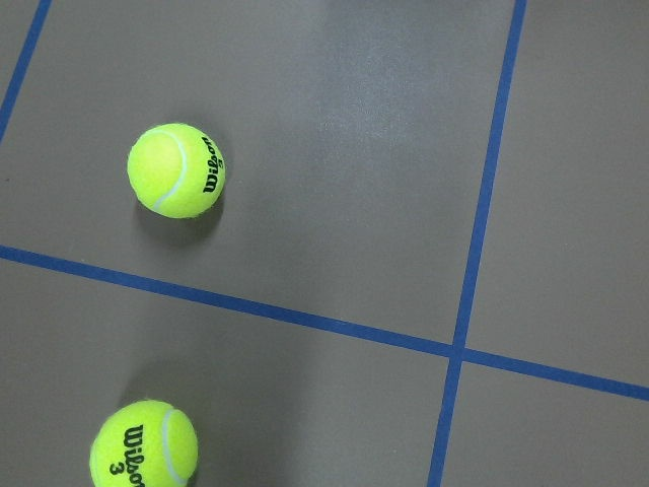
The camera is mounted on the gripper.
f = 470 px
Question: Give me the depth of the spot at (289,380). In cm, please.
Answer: 36.0 cm

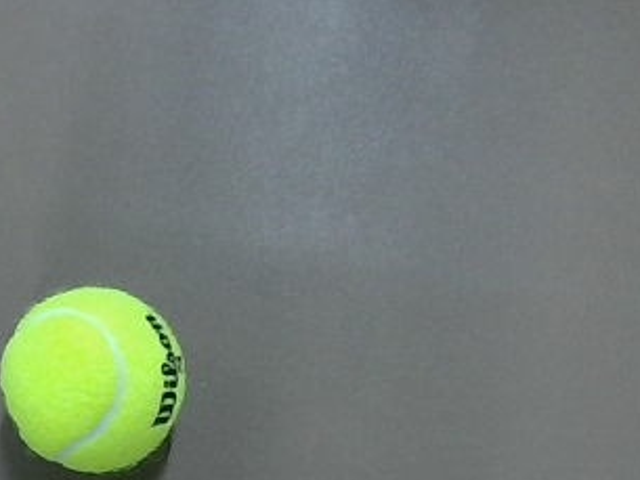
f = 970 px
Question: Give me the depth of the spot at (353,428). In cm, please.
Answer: 39.1 cm

